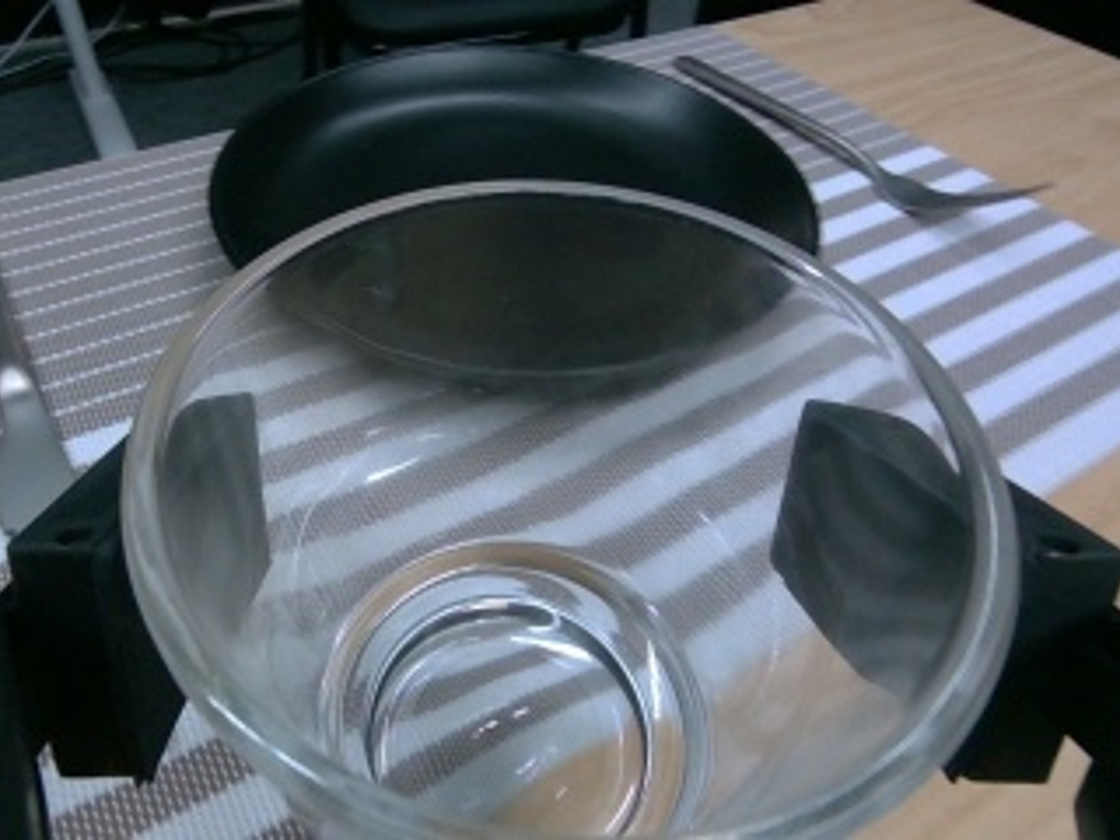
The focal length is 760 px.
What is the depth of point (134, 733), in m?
0.070
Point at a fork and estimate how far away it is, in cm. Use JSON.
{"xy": [901, 190], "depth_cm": 32.0}
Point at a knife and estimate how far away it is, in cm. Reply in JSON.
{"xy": [33, 474], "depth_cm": 20.7}
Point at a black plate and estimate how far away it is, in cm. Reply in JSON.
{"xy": [453, 113], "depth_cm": 32.7}
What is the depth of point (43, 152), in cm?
147.6
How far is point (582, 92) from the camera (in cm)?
32.9
